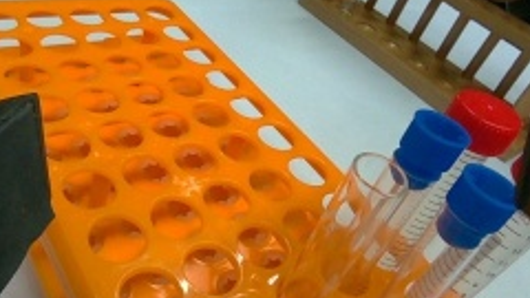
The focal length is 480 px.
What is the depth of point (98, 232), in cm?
15.7
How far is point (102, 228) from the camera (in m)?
0.158
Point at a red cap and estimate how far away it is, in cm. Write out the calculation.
Pixel: (484, 113)
Endpoints: (457, 94), (507, 144)
Size in the image = √((507 - 457)² + (144 - 94)²) = 71 px
Actual size ≈ 2.0 cm
Distance from the camera = focal length × actual size / size in the image = 480 × 2.0 / 71 = 13.5 cm
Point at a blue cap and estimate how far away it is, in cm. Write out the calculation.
Pixel: (436, 137)
Endpoints: (407, 128), (447, 169)
Size in the image = √((447 - 407)² + (169 - 128)²) = 57 px
Actual size ≈ 1.5 cm
Distance from the camera = focal length × actual size / size in the image = 480 × 1.5 / 57 = 12.6 cm
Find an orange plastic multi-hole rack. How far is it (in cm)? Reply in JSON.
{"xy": [193, 177], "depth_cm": 18.5}
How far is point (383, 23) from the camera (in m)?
0.470
